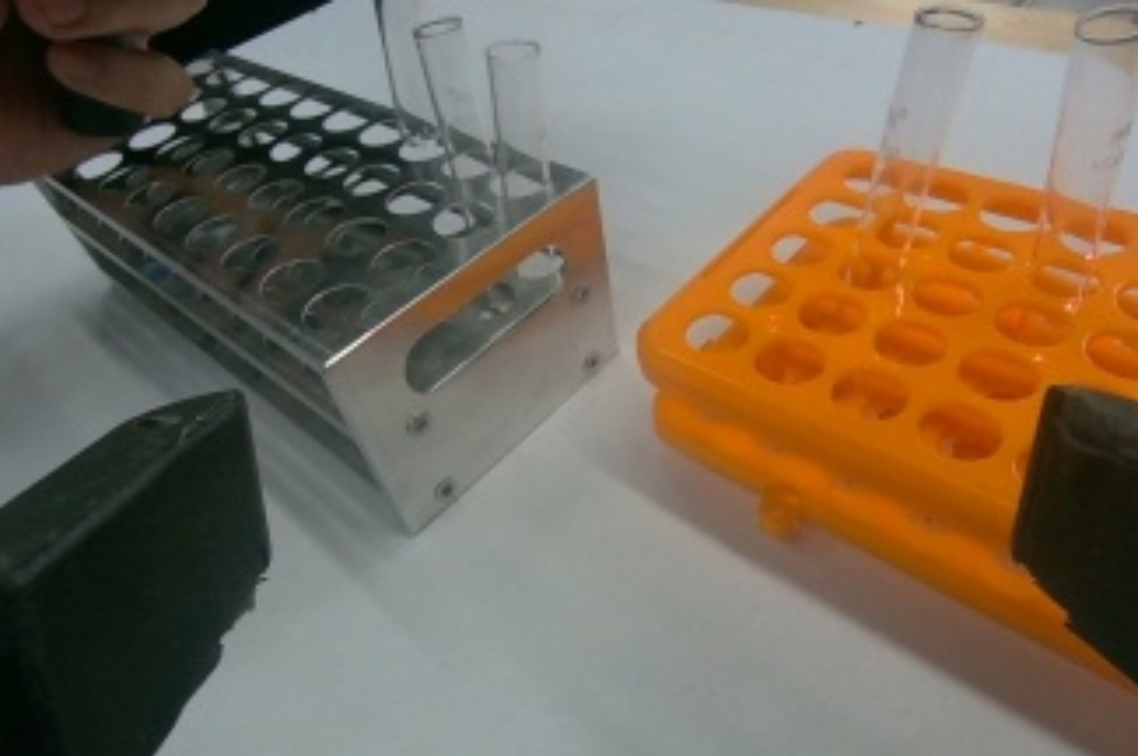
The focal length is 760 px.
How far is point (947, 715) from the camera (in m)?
0.181
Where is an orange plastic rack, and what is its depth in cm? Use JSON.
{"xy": [849, 393], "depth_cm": 19.6}
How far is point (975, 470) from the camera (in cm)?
16.8
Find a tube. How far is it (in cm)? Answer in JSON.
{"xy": [891, 232], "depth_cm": 22.4}
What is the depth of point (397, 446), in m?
0.218
